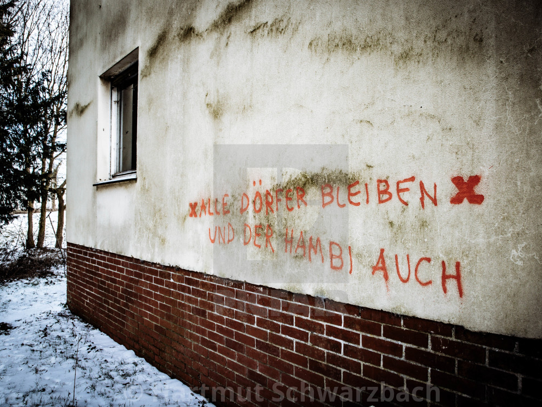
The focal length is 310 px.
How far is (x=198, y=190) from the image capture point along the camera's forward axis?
276 centimetres

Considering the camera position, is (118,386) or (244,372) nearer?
(244,372)

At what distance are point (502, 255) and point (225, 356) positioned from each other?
2.16 meters

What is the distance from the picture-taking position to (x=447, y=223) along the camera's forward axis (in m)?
1.45

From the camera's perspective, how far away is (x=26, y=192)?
8.36 metres

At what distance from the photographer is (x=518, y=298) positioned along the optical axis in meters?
1.26

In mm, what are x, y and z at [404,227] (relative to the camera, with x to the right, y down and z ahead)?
(700, 125, 1578)

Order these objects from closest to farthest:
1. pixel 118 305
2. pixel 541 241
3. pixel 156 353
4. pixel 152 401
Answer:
pixel 541 241
pixel 152 401
pixel 156 353
pixel 118 305

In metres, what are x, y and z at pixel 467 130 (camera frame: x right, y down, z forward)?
(0.92, -0.34, 1.40)

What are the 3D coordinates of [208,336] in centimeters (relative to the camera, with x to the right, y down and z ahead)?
(-55, 118, 273)

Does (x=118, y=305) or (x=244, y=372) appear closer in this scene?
(x=244, y=372)

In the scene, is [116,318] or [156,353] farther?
[116,318]

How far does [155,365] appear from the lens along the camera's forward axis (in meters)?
3.35

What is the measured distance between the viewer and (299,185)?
204cm

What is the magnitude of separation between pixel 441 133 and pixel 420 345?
107cm

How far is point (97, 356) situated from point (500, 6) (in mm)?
4646

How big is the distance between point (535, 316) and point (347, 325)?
2.95 ft

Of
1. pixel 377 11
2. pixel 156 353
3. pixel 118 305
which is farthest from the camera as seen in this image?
pixel 118 305

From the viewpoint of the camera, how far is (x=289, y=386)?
209 cm

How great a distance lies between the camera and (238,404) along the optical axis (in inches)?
96.5

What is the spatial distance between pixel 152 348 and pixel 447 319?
308 centimetres

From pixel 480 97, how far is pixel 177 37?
2748 millimetres

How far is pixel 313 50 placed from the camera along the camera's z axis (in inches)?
78.1
